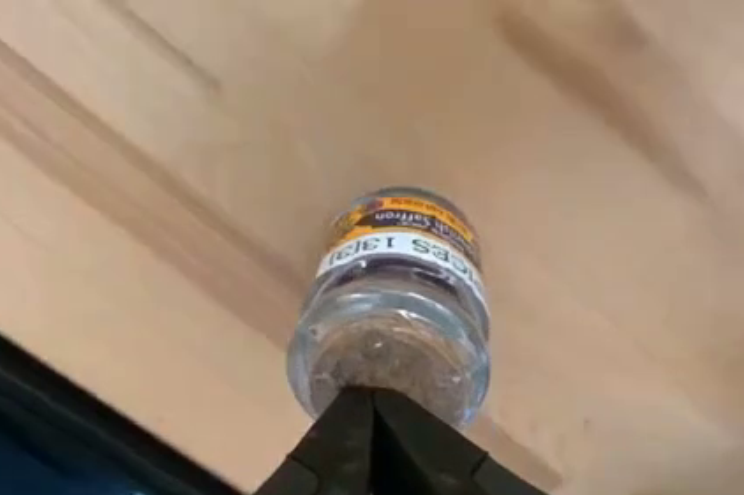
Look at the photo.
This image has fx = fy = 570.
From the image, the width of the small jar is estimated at 34 millimetres.
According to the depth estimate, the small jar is 98 millimetres from the camera.
